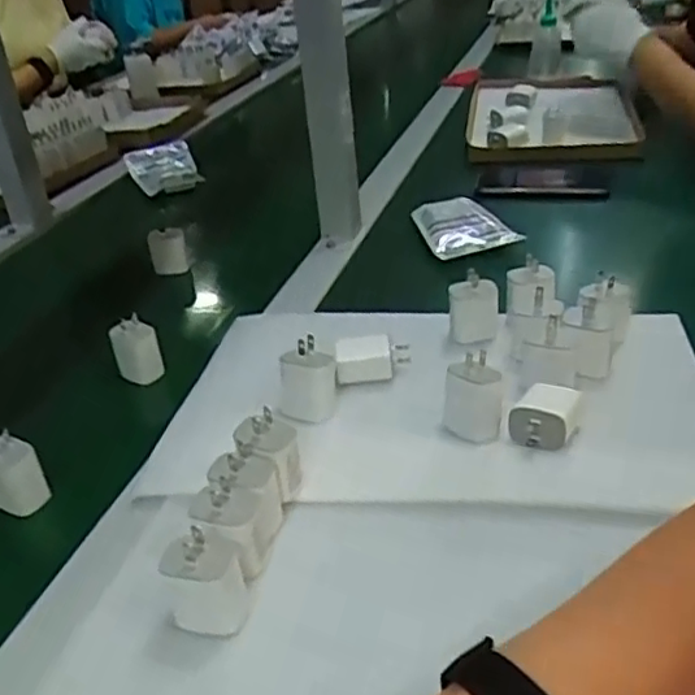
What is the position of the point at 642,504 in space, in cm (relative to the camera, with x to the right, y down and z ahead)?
(19.8, 10.5, 50.9)

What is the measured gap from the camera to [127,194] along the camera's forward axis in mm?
1110

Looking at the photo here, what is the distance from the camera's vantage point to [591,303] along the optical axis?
0.599 m

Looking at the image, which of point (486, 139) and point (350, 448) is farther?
point (486, 139)

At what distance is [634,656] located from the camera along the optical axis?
0.294 m

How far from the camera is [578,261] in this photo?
1070 mm

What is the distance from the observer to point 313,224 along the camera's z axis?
888 millimetres

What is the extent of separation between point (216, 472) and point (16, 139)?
2.264ft

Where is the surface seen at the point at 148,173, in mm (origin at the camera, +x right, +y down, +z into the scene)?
(-295, -258, 1118)

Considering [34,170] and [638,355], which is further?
[34,170]

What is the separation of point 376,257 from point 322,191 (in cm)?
9.8

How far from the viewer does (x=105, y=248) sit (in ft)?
3.575

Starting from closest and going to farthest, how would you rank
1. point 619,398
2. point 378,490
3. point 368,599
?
point 368,599 < point 378,490 < point 619,398

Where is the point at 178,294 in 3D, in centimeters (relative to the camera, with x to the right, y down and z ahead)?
(-24.7, -7.8, 110.8)

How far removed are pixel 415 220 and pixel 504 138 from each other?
0.290 m

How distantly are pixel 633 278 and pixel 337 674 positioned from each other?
2.858 ft

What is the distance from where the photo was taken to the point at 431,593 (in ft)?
1.459

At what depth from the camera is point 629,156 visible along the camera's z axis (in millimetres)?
1040

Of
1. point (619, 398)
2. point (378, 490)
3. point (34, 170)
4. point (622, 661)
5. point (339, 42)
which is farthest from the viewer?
point (34, 170)

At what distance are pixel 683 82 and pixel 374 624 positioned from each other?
0.859 metres

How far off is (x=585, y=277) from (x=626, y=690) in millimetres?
875

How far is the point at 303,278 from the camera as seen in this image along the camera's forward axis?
2.905 ft
